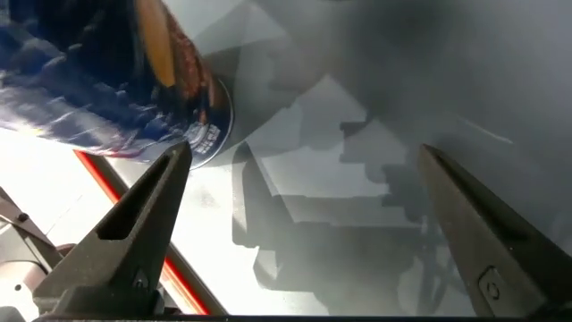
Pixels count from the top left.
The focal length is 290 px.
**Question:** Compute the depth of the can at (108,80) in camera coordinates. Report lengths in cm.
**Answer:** 7.8 cm

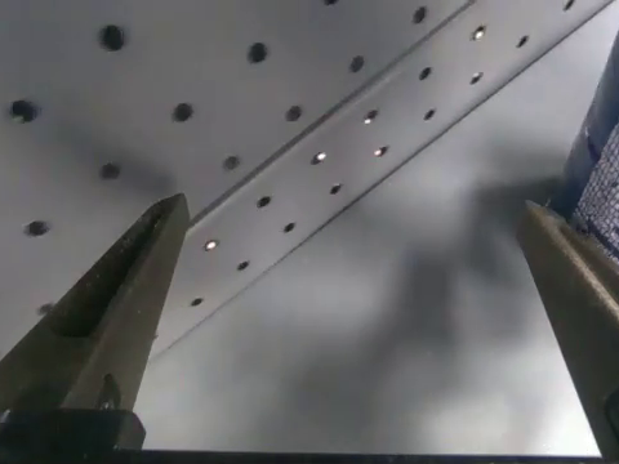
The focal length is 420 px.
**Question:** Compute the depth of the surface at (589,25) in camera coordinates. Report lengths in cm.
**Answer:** 19.4 cm

